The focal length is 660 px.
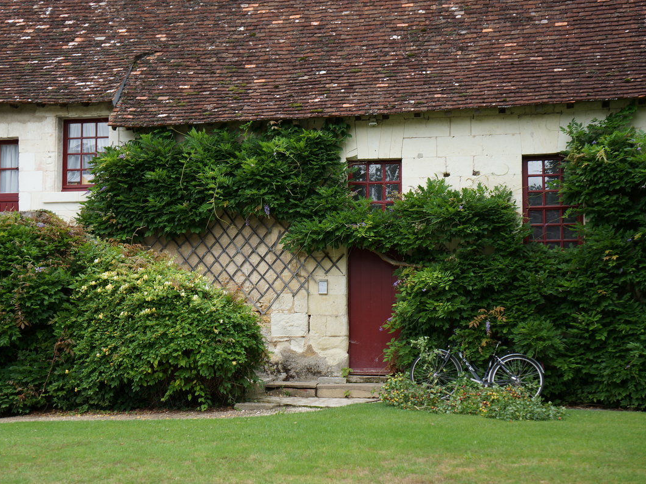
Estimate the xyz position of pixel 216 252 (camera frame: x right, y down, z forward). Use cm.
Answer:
(-172, 16, 1066)

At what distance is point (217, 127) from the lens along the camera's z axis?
1078cm

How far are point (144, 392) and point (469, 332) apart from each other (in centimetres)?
449

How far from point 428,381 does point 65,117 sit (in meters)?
7.49

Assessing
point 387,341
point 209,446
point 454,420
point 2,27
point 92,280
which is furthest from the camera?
point 2,27

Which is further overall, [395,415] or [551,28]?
[551,28]

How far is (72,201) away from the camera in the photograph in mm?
11087

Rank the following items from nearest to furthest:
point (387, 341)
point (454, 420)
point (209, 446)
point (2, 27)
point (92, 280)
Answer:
1. point (209, 446)
2. point (454, 420)
3. point (92, 280)
4. point (387, 341)
5. point (2, 27)

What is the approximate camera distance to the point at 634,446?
6179mm

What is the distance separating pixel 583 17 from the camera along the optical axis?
35.5ft

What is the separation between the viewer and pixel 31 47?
12.0 metres

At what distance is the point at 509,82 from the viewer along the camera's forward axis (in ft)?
33.1

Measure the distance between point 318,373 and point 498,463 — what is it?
16.2ft

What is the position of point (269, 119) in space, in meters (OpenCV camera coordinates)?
(-0.83, -1.91, 10.32)

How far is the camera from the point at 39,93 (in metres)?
10.9

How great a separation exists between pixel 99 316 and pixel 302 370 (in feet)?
10.8

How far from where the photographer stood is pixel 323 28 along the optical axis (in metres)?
11.7

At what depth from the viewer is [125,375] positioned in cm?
830

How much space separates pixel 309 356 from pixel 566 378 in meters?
3.75

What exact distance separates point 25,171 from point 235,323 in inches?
207

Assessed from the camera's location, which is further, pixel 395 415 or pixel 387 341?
pixel 387 341

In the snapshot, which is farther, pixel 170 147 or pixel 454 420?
pixel 170 147

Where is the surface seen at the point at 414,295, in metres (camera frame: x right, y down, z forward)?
(1.32, 0.77, 9.57)
